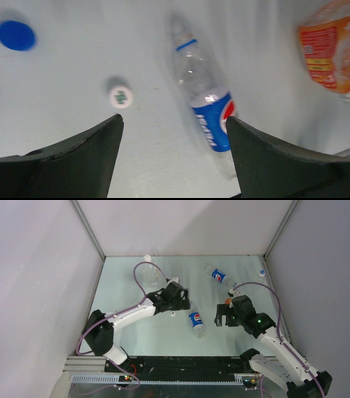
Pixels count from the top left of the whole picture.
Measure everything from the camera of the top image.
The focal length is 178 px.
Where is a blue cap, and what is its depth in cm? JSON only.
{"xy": [17, 35], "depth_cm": 18.7}
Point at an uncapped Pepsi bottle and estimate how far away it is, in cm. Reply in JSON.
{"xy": [208, 110], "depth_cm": 23.3}
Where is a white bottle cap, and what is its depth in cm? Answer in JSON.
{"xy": [120, 95], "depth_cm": 23.1}
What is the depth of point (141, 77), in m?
0.245
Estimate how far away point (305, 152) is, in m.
0.074
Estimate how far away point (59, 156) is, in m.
0.071
